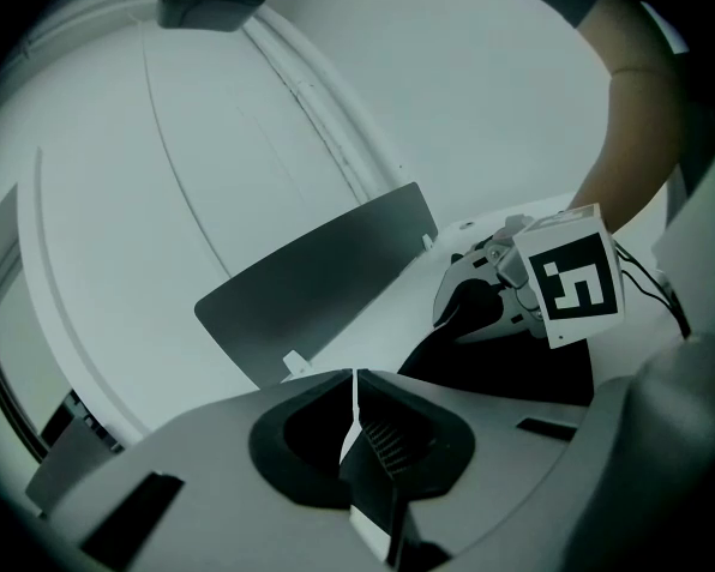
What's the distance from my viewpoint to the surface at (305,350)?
39.8 cm
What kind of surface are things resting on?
A smooth white surface
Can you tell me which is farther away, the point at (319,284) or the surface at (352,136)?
the surface at (352,136)
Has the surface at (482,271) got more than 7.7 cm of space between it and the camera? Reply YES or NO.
YES
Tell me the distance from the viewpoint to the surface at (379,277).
52.1 cm
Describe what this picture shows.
A fisheye view from a gripper shows its black fingers in front of a dark grey panel on a white surface, with another gripper device carrying a black-and-white marker cube and a person's arm at the right.
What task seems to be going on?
Unclear; possibly handling something black with two grippers
